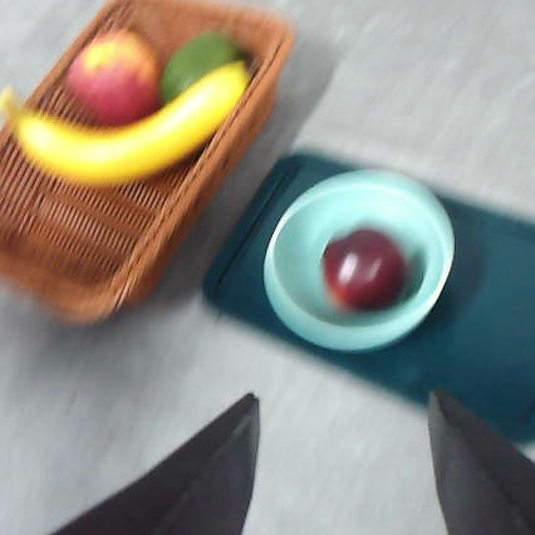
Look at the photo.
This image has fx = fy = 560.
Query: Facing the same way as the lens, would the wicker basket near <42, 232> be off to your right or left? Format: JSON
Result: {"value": "left"}
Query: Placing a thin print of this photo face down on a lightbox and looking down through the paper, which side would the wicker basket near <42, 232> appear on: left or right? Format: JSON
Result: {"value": "right"}
